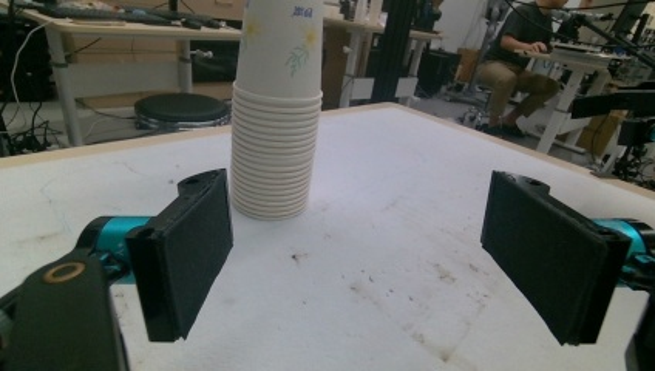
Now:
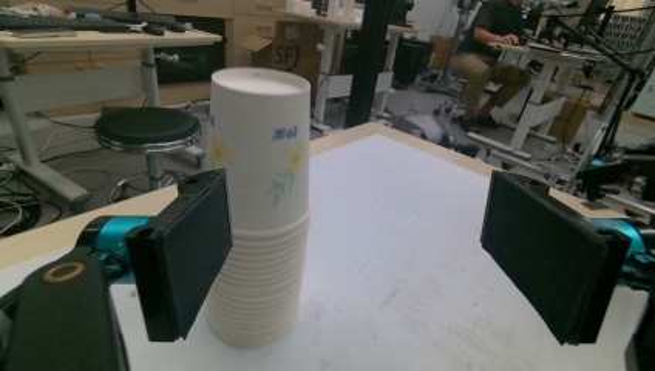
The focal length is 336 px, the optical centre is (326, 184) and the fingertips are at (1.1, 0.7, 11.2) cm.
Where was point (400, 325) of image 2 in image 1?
[397, 222]
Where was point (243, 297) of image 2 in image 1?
[261, 165]
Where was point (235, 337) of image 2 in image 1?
[249, 207]
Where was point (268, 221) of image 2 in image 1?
[286, 90]
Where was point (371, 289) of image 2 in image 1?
[374, 199]
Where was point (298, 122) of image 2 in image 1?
[313, 7]
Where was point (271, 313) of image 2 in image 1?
[284, 185]
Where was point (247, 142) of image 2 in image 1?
[273, 16]
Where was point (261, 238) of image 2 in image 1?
[279, 106]
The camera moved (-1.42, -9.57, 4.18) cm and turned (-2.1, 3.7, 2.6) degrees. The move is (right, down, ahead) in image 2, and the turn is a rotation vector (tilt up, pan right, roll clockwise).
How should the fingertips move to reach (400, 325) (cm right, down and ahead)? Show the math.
Match in image 1: (397, 222)
Lens distortion: small
With the camera's turn undone = (397, 222) rotated by (2.1, -3.7, -2.6) degrees = (376, 206)
Parallax in y = 206 − 325 = -119 px
Pixels from centre = 206 − 184 = 22 px
Depth = (focal length × move down − pixels from centre × move ahead) ÷ parallax = (336 × (-9.57) − 22 × 4.18) ÷ (-119) = (-3215.52 − 91.96) ÷ (-119) = -3307.48 ÷ (-119) = 27.8 cm
Right of the camera ≈ 6.2 cm
Down from the camera ≈ 11.8 cm
From the fingertips = (right, down, depth) − fingertips = (6.2, 11.8, 27.8) − (1.1, 0.7, 11.2) = (5.1, 11.1, 16.6) cm
If I closed now, would that point be between the fingertips? no
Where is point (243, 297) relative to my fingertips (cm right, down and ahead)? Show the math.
Match in image 1: (261, 165)
Lens distortion: small
With the camera's turn undone = (261, 165) rotated by (2.1, -3.7, -2.6) degrees = (237, 156)
Parallax in y = 156 − 297 = -141 px
Pixels from centre = 156 − 184 = -28 px
Depth = (focal length × move down − pixels from centre × move ahead) ÷ parallax = (336 × (-9.57) − (-28) × 4.18) ÷ (-141) = (-3215.52 − (-117.04)) ÷ (-141) = -3098.48 ÷ (-141) = 22.0 cm
Right of the camera = (x − centre x) × depth ÷ focal length = (243 − 326) × 22.0 ÷ 336 = -5.4 cm
Down from the camera = (y − centre y) × depth ÷ focal length = (297 − 184) × 22.0 ÷ 336 = 7.4 cm
From the fingertips = (right, down, depth) − fingertips = (-5.4, 7.4, 22.0) − (1.1, 0.7, 11.2) = (-6.5, 6.7, 10.8) cm
If I closed now, would that point be between the fingertips? no
